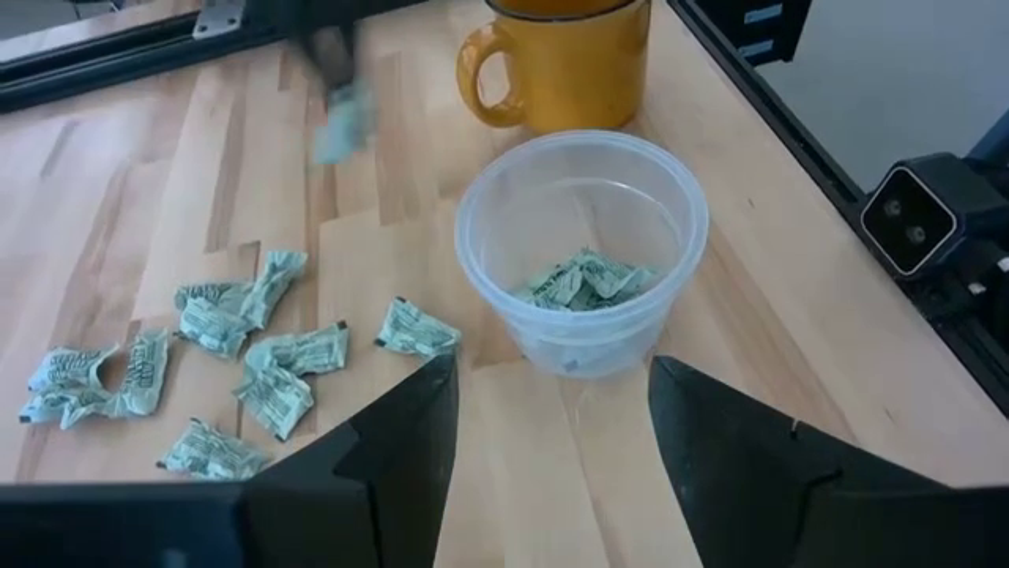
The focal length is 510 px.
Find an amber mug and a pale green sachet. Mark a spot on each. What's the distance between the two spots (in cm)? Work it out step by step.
Amber mug: pixel (573, 41), depth ≈ 30.2 cm
Pale green sachet: pixel (415, 333), depth ≈ 28.5 cm
Gap in the image plane ≈ 19.4 cm
Depth gap = 30.2 − 28.5 = 1.7 cm
Straight-line distance = √(gap in the image plane² + depth gap²) = √(19.4² + 1.7²) = 19.5 cm
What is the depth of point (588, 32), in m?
0.297
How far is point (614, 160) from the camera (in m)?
0.243
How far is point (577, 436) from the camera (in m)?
0.248
